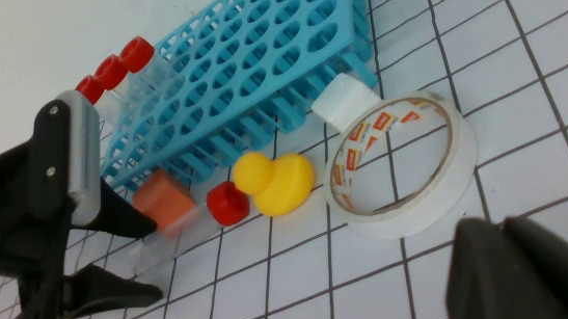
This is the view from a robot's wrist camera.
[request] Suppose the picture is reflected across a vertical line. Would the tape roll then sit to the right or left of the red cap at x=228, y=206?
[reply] Left.
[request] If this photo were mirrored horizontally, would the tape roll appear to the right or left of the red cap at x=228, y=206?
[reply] Left.
